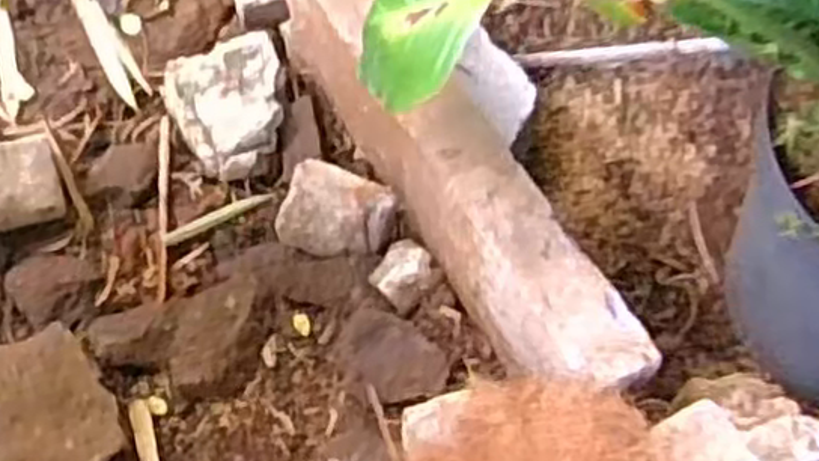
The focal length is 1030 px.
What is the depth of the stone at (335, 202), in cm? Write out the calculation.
Edge pixels: (277, 213), (396, 213)
Physical span ≈ 12.5 cm
Span in the image = 396 - 277 = 119 px
Depth = focal length * physical span / span in the image = 1030 * 12.5 / 119 = 108.2 cm
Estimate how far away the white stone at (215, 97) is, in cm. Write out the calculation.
Edge pixels: (240, 34), (240, 181)
Physical span ≈ 16.4 cm
Span in the image = 181 - 34 = 147 px
Depth = focal length * physical span / span in the image = 1030 * 16.4 / 147 = 114.9 cm
